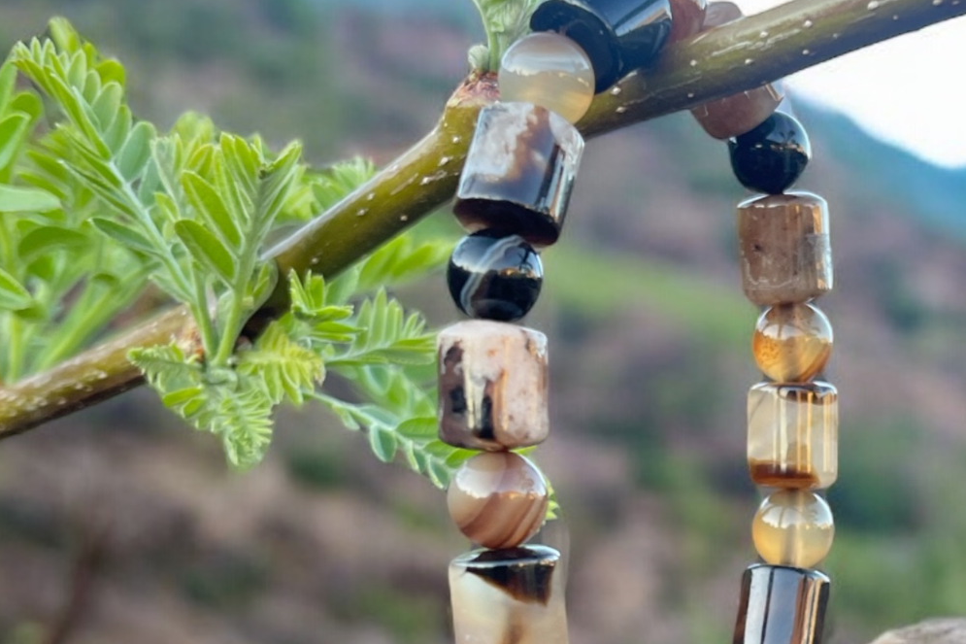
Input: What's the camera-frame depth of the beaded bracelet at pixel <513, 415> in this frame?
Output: 18.4 cm.
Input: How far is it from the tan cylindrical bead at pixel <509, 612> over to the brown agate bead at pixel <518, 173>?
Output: 4.2 cm.
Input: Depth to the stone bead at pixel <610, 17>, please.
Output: 18.1 cm.
